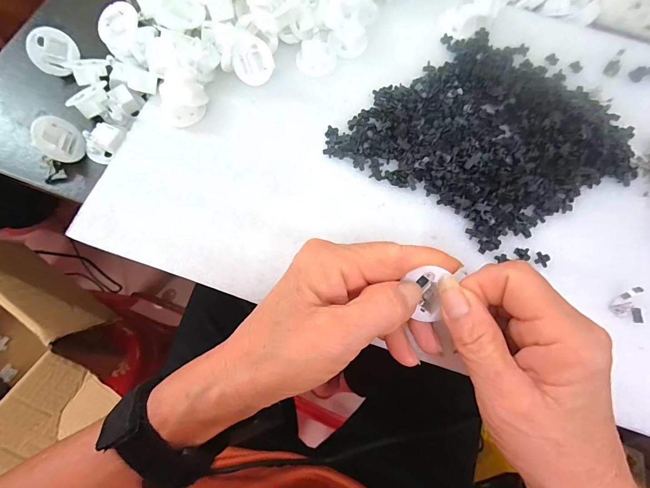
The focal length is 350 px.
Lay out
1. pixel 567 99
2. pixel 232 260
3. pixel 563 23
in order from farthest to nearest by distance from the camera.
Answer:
pixel 563 23
pixel 567 99
pixel 232 260

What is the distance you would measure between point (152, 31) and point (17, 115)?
12.5 centimetres

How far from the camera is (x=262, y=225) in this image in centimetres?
24.1

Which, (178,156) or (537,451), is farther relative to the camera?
(178,156)

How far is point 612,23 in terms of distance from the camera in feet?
0.998

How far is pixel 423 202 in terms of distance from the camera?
0.249 m

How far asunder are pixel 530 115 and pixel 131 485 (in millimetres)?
345

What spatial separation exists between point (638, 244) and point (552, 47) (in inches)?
6.99

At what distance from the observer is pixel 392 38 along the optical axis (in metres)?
0.297

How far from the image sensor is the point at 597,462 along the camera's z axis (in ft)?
0.488

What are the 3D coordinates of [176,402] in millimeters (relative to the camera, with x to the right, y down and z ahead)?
(-73, 78, 171)

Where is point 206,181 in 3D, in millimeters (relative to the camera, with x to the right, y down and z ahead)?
(-85, -44, 249)

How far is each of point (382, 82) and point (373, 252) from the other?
16.9 cm

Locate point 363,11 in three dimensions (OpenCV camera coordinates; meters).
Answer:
(0.032, -0.196, 0.295)

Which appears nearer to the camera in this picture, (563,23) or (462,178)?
(462,178)

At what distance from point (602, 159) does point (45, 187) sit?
0.407 m

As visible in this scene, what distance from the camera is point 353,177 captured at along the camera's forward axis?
0.253 meters

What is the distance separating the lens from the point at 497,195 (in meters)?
0.242

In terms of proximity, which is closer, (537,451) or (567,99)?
(537,451)

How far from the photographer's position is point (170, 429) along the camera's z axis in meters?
0.170

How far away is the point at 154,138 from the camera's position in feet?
0.849

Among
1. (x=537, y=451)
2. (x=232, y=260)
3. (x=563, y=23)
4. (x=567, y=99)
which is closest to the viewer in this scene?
(x=537, y=451)

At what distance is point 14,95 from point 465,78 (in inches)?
13.97
